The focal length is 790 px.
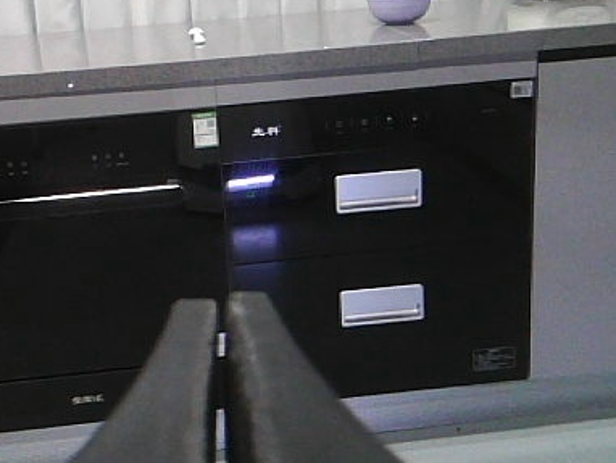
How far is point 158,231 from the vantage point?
1469 millimetres

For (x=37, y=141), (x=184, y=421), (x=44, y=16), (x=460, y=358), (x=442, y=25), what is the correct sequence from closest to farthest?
1. (x=184, y=421)
2. (x=37, y=141)
3. (x=442, y=25)
4. (x=460, y=358)
5. (x=44, y=16)

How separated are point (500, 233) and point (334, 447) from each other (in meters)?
1.559

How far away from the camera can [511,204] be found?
1.579 m

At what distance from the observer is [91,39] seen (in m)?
1.710

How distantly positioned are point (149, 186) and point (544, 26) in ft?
2.529

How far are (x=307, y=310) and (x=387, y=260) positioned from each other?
0.604 ft

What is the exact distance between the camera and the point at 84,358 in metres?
1.536

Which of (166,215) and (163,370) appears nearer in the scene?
(163,370)

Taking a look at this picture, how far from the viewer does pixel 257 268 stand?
1.539 m

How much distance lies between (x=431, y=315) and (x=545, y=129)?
0.419 metres

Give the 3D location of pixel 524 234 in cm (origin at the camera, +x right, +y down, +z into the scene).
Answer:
(41.3, 0.2, 160.7)

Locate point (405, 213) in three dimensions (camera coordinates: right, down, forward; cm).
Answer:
(18.3, -3.5, 154.9)

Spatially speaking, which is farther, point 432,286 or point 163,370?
point 432,286

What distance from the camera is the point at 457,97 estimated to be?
58.35 inches

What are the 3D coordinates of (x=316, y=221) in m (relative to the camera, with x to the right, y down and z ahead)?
(0.017, -0.018, 1.525)

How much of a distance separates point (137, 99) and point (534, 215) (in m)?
0.786

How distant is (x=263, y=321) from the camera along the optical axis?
110 millimetres

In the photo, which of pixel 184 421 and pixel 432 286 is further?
pixel 432 286

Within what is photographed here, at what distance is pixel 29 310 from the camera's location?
1.473 meters

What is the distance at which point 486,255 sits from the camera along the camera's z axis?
5.283 feet

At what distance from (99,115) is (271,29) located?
1.607 feet

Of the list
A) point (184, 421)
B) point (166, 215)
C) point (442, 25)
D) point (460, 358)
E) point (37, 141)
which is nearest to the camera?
point (184, 421)
